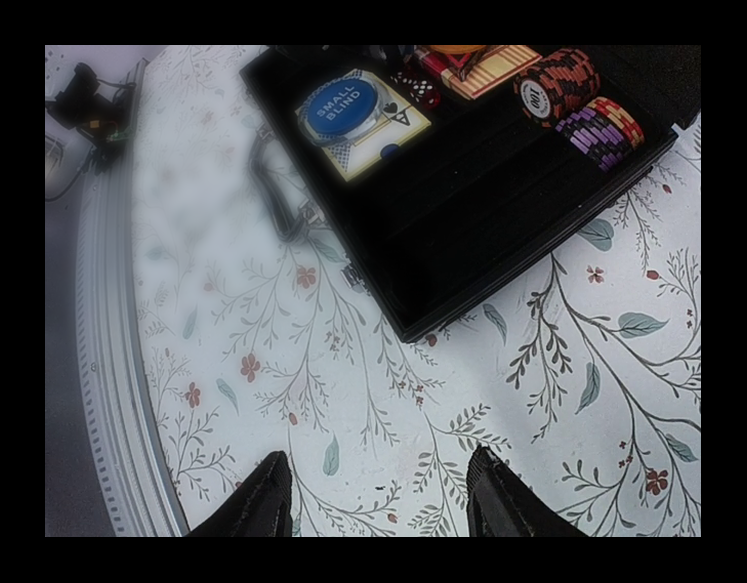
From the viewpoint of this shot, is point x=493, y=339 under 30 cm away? Yes
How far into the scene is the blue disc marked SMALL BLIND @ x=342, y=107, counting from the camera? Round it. 20 cm
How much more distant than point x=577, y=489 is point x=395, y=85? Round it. 8 cm
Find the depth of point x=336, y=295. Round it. 22 cm
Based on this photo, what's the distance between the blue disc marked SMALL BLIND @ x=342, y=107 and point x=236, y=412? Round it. 22 cm
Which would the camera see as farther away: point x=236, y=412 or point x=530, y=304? Point x=236, y=412
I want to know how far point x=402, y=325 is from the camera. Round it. 16 cm
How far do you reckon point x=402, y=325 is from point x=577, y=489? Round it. 13 cm
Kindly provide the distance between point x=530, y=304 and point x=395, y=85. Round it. 17 cm
